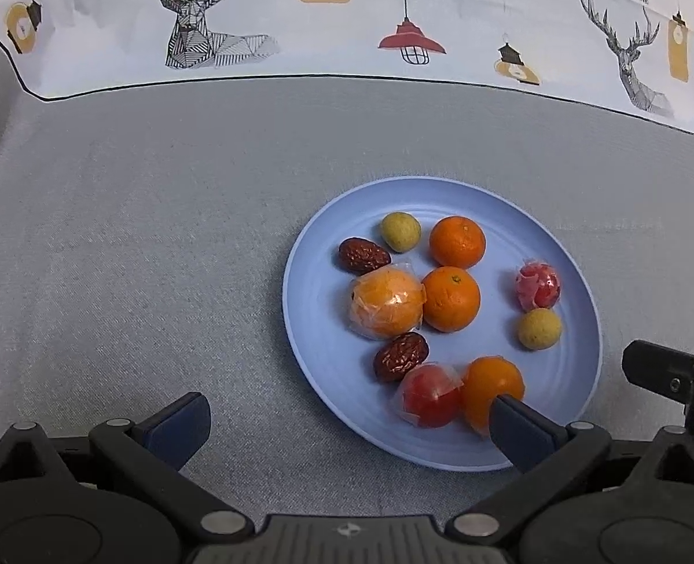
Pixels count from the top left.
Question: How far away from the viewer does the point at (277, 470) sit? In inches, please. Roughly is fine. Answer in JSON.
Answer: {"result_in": 8}

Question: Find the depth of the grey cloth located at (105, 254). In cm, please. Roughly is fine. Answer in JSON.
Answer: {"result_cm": 26}

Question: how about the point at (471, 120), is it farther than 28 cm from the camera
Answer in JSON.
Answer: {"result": true}

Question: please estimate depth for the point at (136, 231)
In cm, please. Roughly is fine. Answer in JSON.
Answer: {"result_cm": 27}

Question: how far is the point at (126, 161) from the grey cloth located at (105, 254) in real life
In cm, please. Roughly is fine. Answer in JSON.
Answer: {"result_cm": 10}

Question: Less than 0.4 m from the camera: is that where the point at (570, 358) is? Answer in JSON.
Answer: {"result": true}

